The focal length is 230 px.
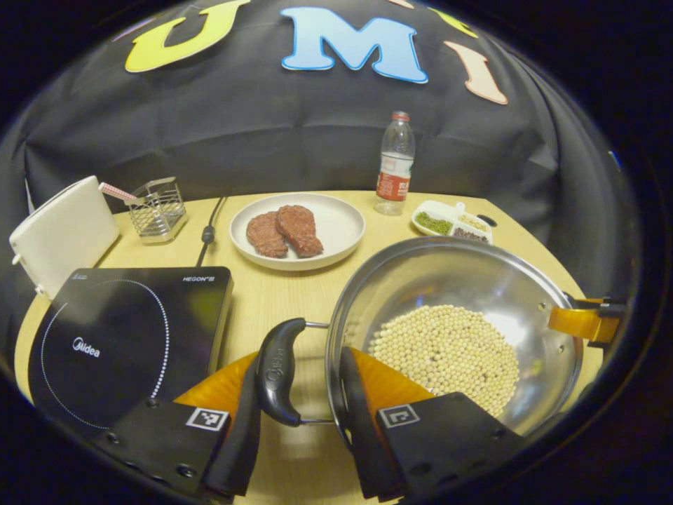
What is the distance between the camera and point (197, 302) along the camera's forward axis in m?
0.169

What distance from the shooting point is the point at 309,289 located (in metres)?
0.274

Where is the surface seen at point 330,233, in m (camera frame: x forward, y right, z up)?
(0.366, -0.009, 0.036)

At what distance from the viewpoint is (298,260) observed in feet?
0.881

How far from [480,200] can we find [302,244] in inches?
23.37

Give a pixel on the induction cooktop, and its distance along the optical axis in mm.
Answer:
(123, 337), 115 mm

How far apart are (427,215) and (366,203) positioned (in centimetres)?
13.7

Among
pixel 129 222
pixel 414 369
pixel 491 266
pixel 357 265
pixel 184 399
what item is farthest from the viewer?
pixel 129 222

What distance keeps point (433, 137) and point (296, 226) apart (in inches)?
17.81

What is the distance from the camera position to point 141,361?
4.16 inches

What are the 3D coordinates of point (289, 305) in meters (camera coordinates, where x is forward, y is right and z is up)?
(0.250, -0.054, -0.070)

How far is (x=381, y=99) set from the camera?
401mm

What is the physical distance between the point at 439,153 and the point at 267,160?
0.439 metres

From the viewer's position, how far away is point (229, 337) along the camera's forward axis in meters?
0.202

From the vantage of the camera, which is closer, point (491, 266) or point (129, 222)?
point (491, 266)

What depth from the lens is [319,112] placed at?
40.5cm

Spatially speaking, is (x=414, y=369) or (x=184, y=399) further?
(x=414, y=369)

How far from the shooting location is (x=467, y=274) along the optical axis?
230mm
